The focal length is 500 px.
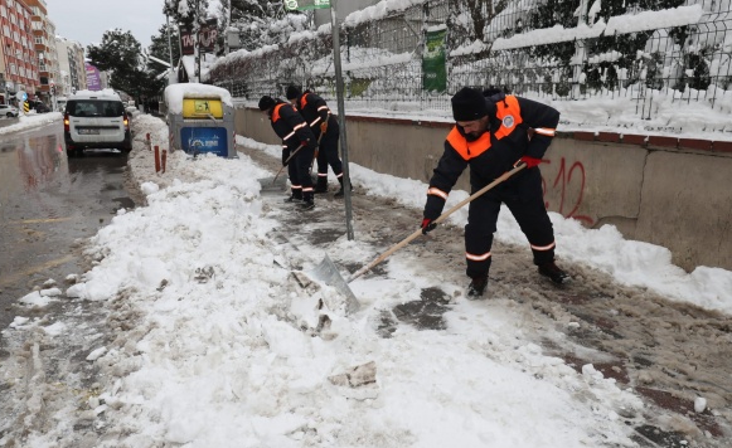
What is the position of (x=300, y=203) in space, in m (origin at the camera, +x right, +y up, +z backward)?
(-0.99, 0.31, -7.54)

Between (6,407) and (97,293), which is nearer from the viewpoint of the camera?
(6,407)

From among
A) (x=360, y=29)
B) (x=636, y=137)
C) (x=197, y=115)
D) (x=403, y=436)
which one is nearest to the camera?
(x=403, y=436)

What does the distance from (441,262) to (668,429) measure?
2.60 meters

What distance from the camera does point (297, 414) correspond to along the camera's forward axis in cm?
249

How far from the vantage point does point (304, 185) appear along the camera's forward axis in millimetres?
7345

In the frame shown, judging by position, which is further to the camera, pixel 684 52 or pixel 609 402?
pixel 684 52

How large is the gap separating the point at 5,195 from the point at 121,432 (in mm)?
8050

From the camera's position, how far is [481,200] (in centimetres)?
398

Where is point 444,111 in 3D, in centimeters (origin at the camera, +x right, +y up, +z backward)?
(115, 167, -743)

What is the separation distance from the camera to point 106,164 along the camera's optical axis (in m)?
12.7

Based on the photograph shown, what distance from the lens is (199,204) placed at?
6.53m

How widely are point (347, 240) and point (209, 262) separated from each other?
160cm

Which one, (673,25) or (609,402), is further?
(673,25)

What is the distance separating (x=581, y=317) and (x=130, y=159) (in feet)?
40.8

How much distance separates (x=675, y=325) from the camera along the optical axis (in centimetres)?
349

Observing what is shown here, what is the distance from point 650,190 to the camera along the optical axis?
4.42 meters

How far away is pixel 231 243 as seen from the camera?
514 centimetres

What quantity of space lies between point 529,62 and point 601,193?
1995 mm

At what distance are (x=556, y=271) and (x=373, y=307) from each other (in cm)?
156

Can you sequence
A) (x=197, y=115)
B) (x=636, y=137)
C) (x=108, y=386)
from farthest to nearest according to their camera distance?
(x=197, y=115) → (x=636, y=137) → (x=108, y=386)

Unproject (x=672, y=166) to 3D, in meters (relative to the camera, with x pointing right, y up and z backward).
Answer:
(2.54, 0.48, -4.21)

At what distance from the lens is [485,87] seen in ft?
22.0
